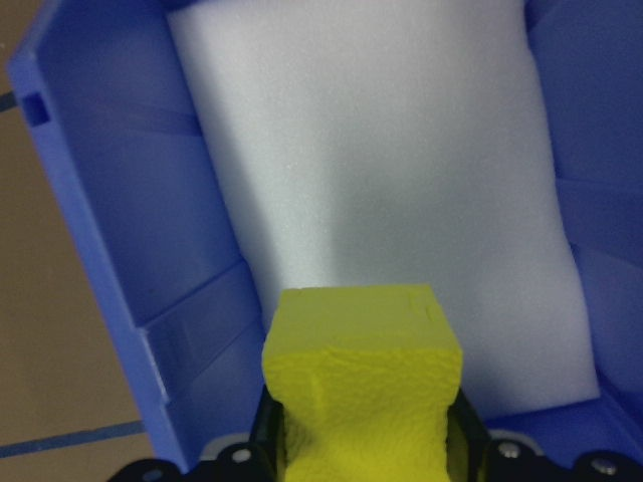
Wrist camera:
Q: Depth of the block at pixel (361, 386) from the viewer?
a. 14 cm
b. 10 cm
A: a.
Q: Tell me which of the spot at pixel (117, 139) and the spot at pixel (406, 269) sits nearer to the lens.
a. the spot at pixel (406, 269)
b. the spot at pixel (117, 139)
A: b.
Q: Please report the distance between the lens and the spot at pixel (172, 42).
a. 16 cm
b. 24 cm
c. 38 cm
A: b.
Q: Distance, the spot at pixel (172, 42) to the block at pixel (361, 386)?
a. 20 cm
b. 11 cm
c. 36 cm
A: a.
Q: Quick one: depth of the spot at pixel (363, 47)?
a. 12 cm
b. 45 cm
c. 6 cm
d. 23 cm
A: d.
